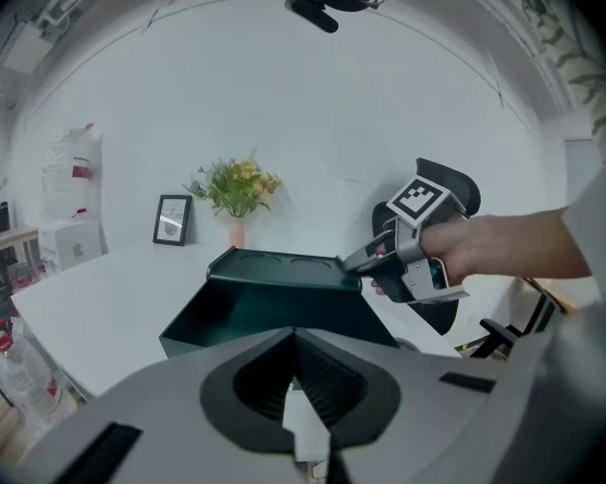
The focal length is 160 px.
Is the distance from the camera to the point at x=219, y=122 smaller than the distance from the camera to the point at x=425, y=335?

no

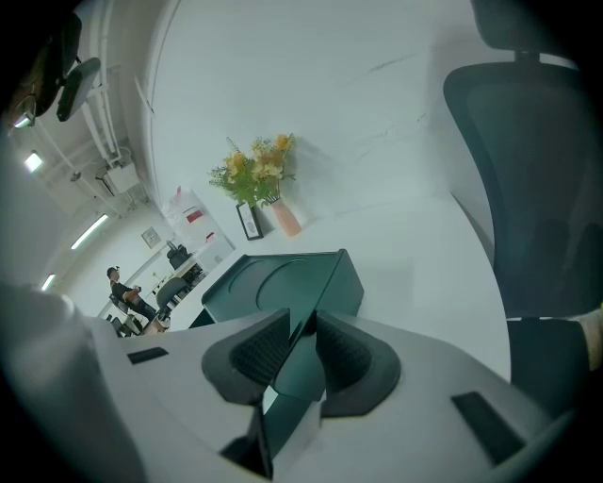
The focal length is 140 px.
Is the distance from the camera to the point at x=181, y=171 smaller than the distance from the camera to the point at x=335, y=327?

no

